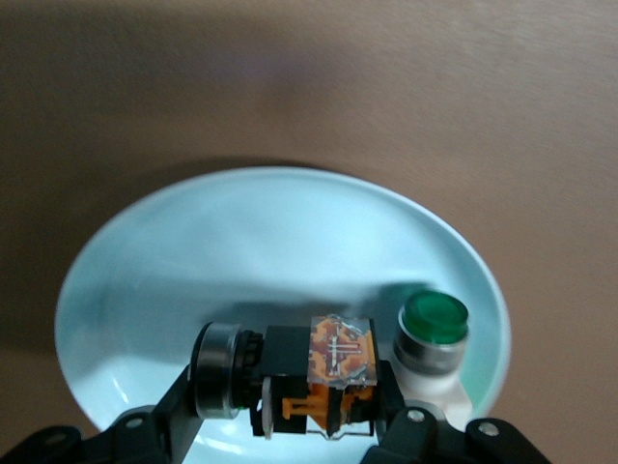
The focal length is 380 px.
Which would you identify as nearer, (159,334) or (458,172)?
(458,172)

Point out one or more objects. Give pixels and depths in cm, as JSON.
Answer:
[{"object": "orange switch", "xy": [329, 372], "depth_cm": 12.7}, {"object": "pale blue plate", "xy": [242, 241], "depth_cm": 14.6}]

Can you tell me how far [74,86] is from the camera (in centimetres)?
12.2

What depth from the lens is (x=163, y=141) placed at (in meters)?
0.130

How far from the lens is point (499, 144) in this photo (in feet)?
0.436

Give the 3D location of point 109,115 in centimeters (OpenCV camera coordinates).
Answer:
(-6.9, -4.1, 12.6)

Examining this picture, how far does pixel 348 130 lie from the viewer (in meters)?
0.130

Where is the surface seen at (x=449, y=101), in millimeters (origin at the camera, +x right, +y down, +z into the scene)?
(46, -45, 126)

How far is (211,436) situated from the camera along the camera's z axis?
0.656 ft

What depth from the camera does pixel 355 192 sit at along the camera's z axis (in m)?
0.132

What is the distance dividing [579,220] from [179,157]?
0.156 meters

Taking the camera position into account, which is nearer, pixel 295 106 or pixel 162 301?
pixel 295 106

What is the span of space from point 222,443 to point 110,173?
15.3 cm

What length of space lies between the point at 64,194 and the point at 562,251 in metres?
0.199

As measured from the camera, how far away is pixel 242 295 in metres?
0.158

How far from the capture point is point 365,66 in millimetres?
120

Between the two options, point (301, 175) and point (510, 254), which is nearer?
point (301, 175)

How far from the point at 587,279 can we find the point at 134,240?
0.189 metres
